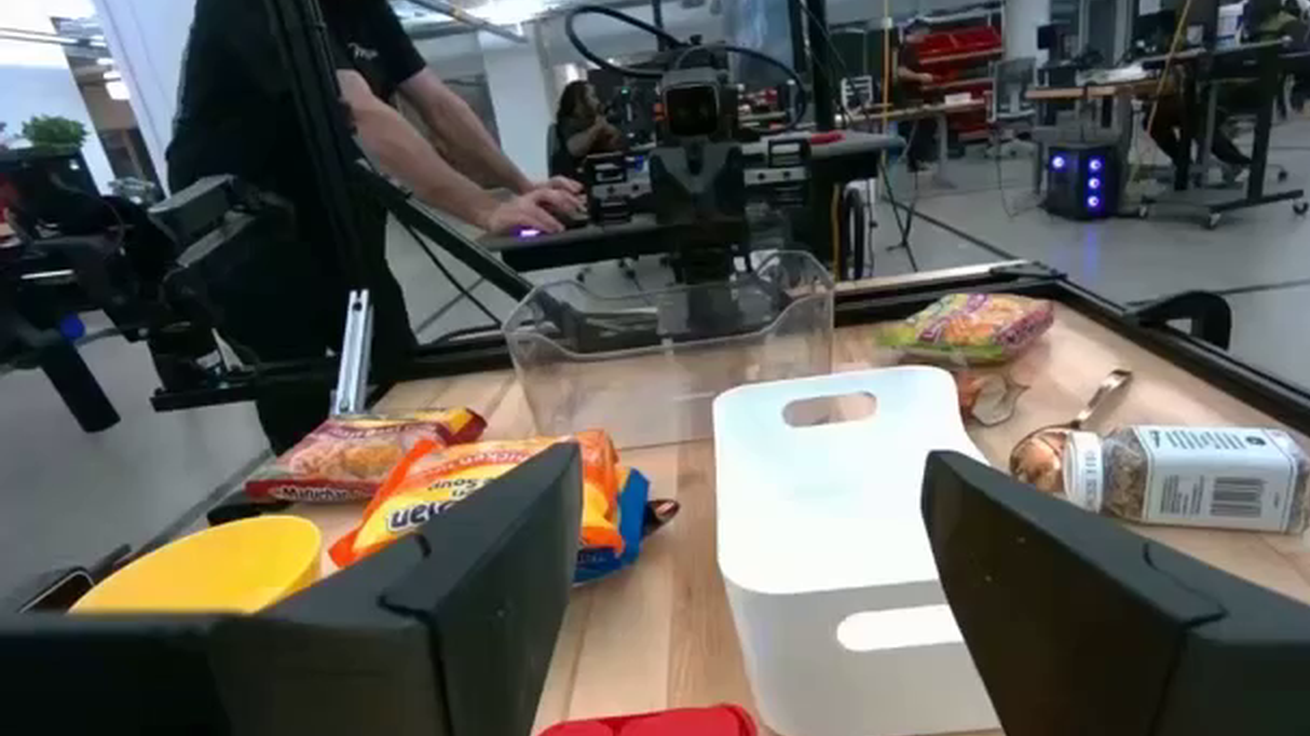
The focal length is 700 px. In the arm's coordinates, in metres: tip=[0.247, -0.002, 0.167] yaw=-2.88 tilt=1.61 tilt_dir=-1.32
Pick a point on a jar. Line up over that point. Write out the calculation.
Jar: at (1188, 475)
Where the gripper would land: below the picture
Gap right in the picture ≈ 0.231 m
Gap up in the picture ≈ 0.227 m
Picture right, in the arm's axes = (cos(yaw), sin(yaw)) = (cos(-2.88), sin(-2.88)) = (-0.966, -0.259)
Picture up, in the arm's axes = (-sin(yaw), cos(yaw)) = (0.259, -0.966)
Move = gap right × picture right + gap up × picture up = 0.231 × (-0.966, -0.259) + 0.227 × (0.259, -0.966) = (-0.164, -0.279) m
New position = tip + move = (0.247, -0.002) + (-0.164, -0.279) = (0.083, -0.281) m
Distance to move = √((-0.164)² + (-0.279)²) = 0.324 m
Lined up to begin with (within 0.02 m)? 0.324 ≥ 0.02, so no
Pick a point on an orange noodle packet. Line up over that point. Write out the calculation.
Orange noodle packet: at (439, 473)
Where the gripper would land: below the picture
Gap right in the picture ≈ -0.170 m
Gap up in the picture ≈ 0.258 m
Picture right, in the arm's axes = (cos(yaw), sin(yaw)) = (cos(-2.88), sin(-2.88)) = (-0.966, -0.259)
Picture up, in the arm's axes = (-sin(yaw), cos(yaw)) = (0.259, -0.966)
Move = gap right × picture right + gap up × picture up = -0.170 × (-0.966, -0.259) + 0.258 × (0.259, -0.966) = (0.231, -0.205) m
New position = tip + move = (0.247, -0.002) + (0.231, -0.205) = (0.478, -0.207) m
Distance to move = √(0.231² + (-0.205)²) = 0.309 m
Lined up to begin with (within 0.02 m)? 0.309 ≥ 0.02, so no
